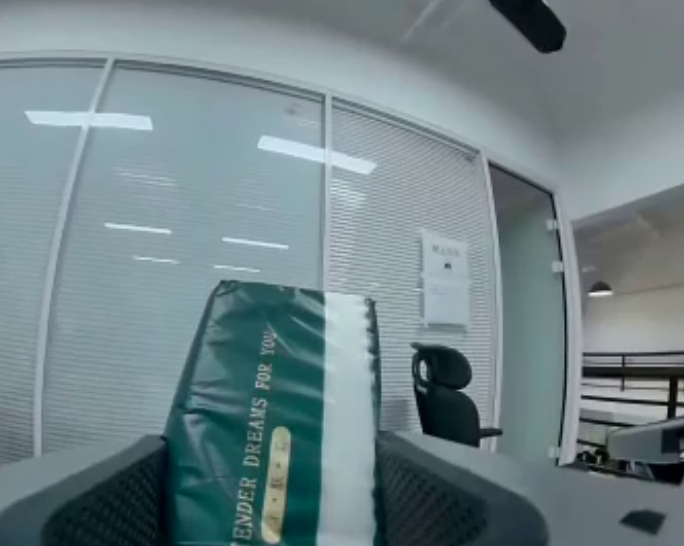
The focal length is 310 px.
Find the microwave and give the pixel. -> Microwave not found
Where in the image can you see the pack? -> column 277, row 538
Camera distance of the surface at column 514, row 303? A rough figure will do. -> About 7 ft
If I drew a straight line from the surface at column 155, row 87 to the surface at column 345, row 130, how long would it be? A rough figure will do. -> About 3 ft
